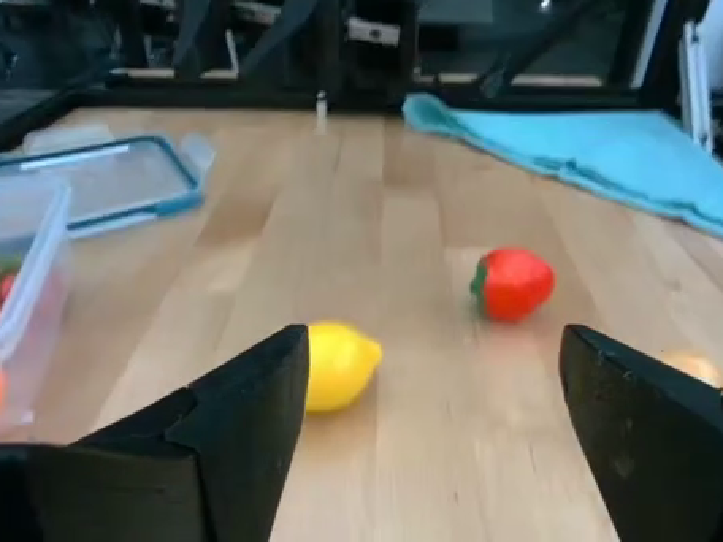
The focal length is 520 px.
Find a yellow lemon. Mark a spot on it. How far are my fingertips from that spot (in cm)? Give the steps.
Where the fingertips would meet: at (434, 352), depth ≈ 11.0 cm
Yellow lemon: at (344, 352), depth ≈ 24.6 cm
Ahead = object depth - fingertip depth = 24.6 - 11.0 = 13.6 cm
Right of the fingertips ≈ -3.0 cm
Down from the fingertips ≈ 2.4 cm
Straight-line distance = √(ahead² + right² + down²) = √(13.6² + (-3.0)² + 2.4²) = 14.1 cm
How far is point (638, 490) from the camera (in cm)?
7.8
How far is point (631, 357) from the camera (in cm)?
8.8
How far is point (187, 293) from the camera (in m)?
0.335
